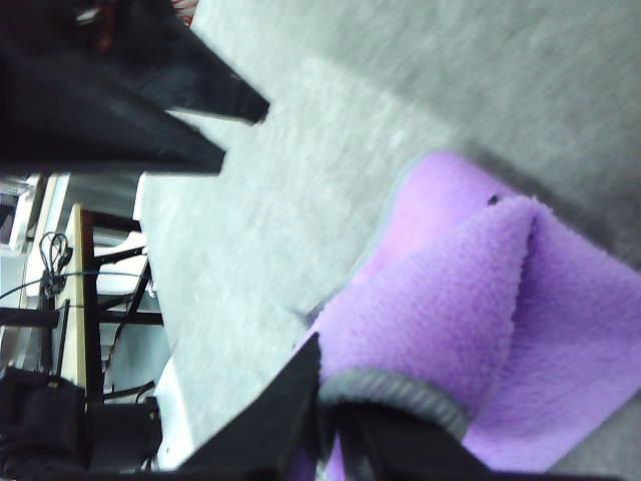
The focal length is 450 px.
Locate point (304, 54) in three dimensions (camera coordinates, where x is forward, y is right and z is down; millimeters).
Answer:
(321, -17, -131)

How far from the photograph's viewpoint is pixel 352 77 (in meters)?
0.269

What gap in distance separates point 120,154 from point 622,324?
0.506 ft

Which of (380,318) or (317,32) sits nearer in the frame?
(380,318)

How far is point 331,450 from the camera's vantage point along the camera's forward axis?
93 millimetres

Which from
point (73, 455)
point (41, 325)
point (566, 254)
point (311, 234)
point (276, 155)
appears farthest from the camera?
point (41, 325)

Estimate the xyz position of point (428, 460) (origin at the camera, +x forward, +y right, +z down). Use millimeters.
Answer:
(68, 15, 33)

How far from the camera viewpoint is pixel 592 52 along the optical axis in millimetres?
155

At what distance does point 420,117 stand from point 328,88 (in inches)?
3.66

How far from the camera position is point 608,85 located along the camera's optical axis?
0.488 feet

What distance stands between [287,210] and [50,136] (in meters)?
0.172

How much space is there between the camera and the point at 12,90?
0.133m

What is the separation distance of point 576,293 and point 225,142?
358 mm

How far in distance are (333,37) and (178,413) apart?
0.330 meters

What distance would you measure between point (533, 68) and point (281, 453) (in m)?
0.165

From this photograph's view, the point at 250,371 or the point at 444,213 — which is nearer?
the point at 444,213

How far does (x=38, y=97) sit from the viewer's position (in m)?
0.136

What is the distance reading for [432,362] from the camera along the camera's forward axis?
80mm

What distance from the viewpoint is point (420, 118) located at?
0.710 ft

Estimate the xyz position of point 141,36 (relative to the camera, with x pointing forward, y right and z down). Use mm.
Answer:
(178, -73, -79)

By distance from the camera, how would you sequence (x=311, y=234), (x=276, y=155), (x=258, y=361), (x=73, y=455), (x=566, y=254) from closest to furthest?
1. (x=566, y=254)
2. (x=311, y=234)
3. (x=258, y=361)
4. (x=276, y=155)
5. (x=73, y=455)

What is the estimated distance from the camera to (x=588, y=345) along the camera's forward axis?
0.364ft

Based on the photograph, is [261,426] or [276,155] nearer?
[261,426]
